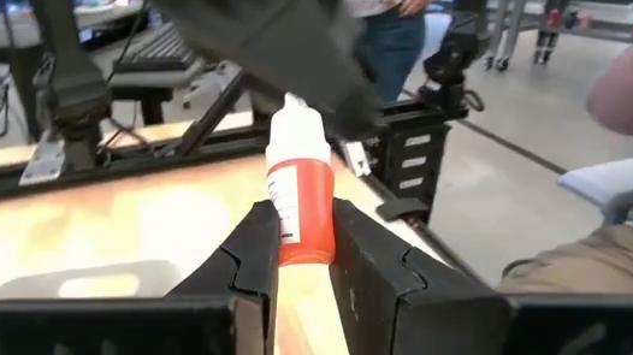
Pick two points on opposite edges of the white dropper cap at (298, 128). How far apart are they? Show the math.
True span ≈ 1.5 cm
Edge pixels: (270, 131), (323, 126)
Span in the image = √((323 - 270)² + (131 - 126)²) = 53 px
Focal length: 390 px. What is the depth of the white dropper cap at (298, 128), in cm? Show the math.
Distance = focal length · true span / span in the image = 390 · 1.5 / 53 = 11.0 cm
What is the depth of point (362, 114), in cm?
11.4
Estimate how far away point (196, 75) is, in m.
0.800
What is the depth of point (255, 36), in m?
0.120
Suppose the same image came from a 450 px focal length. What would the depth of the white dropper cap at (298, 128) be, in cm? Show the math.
Distance = focal length · true span / span in the image = 450 · 1.5 / 53 = 12.7 cm
